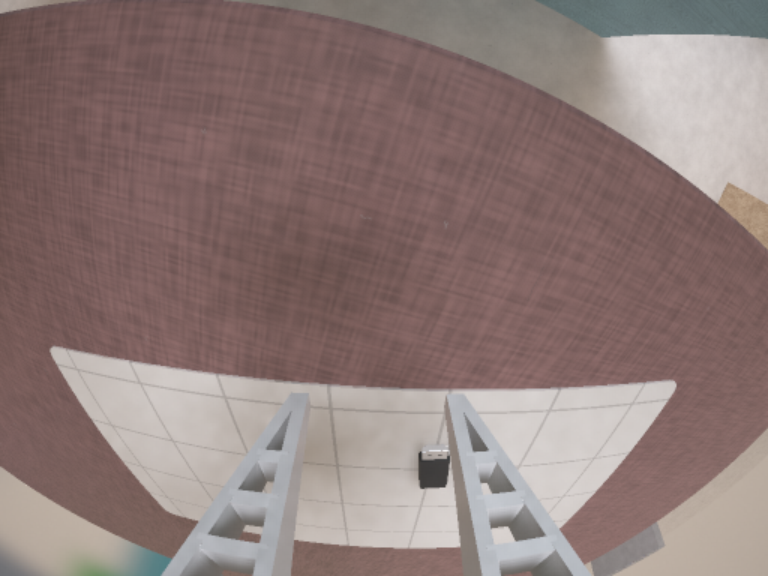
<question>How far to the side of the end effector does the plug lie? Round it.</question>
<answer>The lateral offset of the plug from the gripper fingertips is 3 centimeters right.</answer>
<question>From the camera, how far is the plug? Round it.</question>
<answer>The plug has a depth from the camera of 19 centimeters.</answer>
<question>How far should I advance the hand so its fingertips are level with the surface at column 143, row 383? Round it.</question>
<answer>Along the gripper's pointing direction, the surface at column 143, row 383 lies ahead of the fingertips by 6 centimeters.</answer>
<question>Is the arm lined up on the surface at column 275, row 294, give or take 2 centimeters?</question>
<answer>No.</answer>
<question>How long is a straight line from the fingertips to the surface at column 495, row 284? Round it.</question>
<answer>Distance from the fingertips to the surface at column 495, row 284: 7 centimeters.</answer>
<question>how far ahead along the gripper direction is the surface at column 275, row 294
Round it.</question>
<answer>The axial distance from the jaws to the surface at column 275, row 294 is 6 centimeters.</answer>
